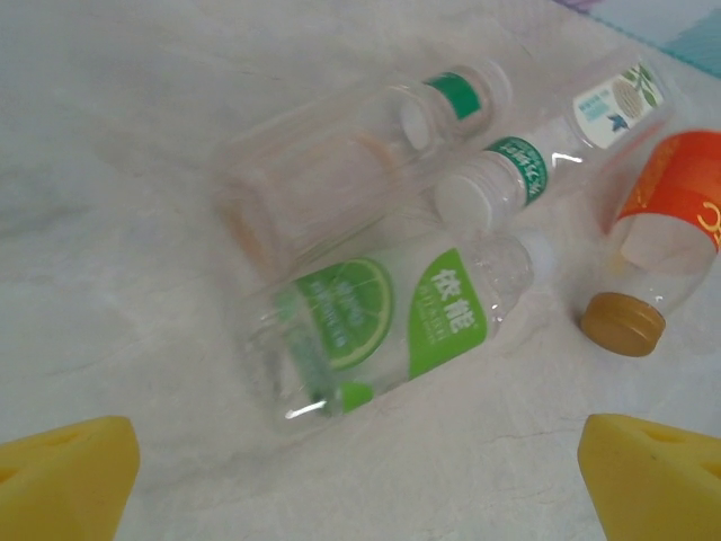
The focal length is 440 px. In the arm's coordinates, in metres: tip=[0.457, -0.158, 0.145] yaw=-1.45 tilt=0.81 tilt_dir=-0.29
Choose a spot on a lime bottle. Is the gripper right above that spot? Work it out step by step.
Lime bottle: pixel (336, 337)
Spot straight below the gripper: (278, 421)
Gap right in the image ≈ 0.018 m
Gap up in the image ≈ 0.029 m
Image right, in the arm's axes = (cos(yaw), sin(yaw)) = (cos(-1.45), sin(-1.45)) = (0.121, -0.993)
Image up, in the arm's axes = (-sin(yaw), cos(yaw)) = (0.993, 0.121)
Move = gap right × image right + gap up × image up = 0.018 × (0.121, -0.993) + 0.029 × (0.993, 0.121) = (0.031, -0.014) m
Goal = tip + move = (0.457, -0.158) + (0.031, -0.014) = (0.488, -0.172) m
Distance to move = √(0.031² + (-0.014)²) = 0.034 m
Lined up (within 0.02 m)? 0.034 ≥ 0.02, so no
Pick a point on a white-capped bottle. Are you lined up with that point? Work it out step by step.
White-capped bottle: pixel (599, 115)
Spot straight below the gripper: (278, 421)
Gap right in the image ≈ 0.164 m
Gap up in the image ≈ 0.152 m
Image right, in the arm's axes = (cos(yaw), sin(yaw)) = (cos(-1.45), sin(-1.45)) = (0.121, -0.993)
Image up, in the arm's axes = (-sin(yaw), cos(yaw)) = (0.993, 0.121)
Move = gap right × image right + gap up × image up = 0.164 × (0.121, -0.993) + 0.152 × (0.993, 0.121) = (0.171, -0.144) m
Goal = tip + move = (0.457, -0.158) + (0.171, -0.144) = (0.628, -0.302) m
Distance to move = √(0.171² + (-0.144)²) = 0.224 m
Lined up (within 0.02 m)? 0.224 ≥ 0.02, so no
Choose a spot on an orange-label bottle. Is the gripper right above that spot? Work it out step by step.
Orange-label bottle: pixel (679, 183)
Spot straight below the gripper: (278, 421)
Gap right in the image ≈ 0.232 m
Gap up in the image ≈ 0.128 m
Image right, in the arm's axes = (cos(yaw), sin(yaw)) = (cos(-1.45), sin(-1.45)) = (0.121, -0.993)
Image up, in the arm's axes = (-sin(yaw), cos(yaw)) = (0.993, 0.121)
Move = gap right × image right + gap up × image up = 0.232 × (0.121, -0.993) + 0.128 × (0.993, 0.121) = (0.155, -0.215) m
Goal = tip + move = (0.457, -0.158) + (0.155, -0.215) = (0.612, -0.373) m
Distance to move = √(0.155² + (-0.215)²) = 0.265 m
Lined up (within 0.02 m)? 0.265 ≥ 0.02, so no
